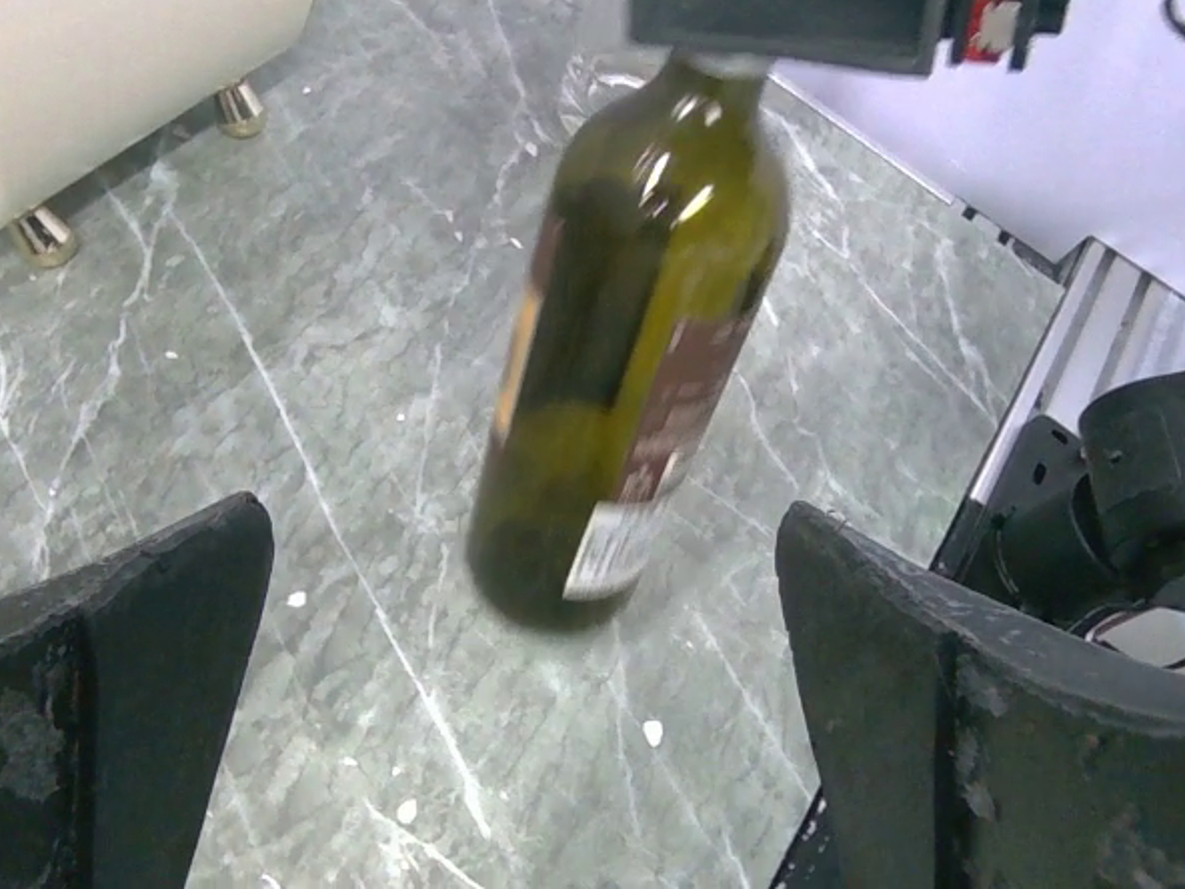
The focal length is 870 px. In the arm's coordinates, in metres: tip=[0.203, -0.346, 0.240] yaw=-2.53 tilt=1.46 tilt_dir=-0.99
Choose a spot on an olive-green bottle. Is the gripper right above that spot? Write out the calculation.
Olive-green bottle: pixel (667, 203)
Where the gripper would land: (388, 762)
Error right in the picture: about 0.044 m
Error up in the picture: about 0.111 m
Picture right, in the arm's axes = (cos(yaw), sin(yaw)) = (cos(-2.53), sin(-2.53)) = (-0.819, -0.574)
Picture up, in the arm's axes = (-sin(yaw), cos(yaw)) = (0.574, -0.819)
Move = error right * picture right + error up * picture up = 0.044 * (-0.819, -0.574) + 0.111 * (0.574, -0.819) = (0.028, -0.116) m
New position = tip + move = (0.203, -0.346) + (0.028, -0.116) = (0.231, -0.462) m
Length of the move = sqrt(0.028^2 + (-0.116)^2) = 0.119 m
Lined up (within 0.02 m)? 0.119 >= 0.02, so no
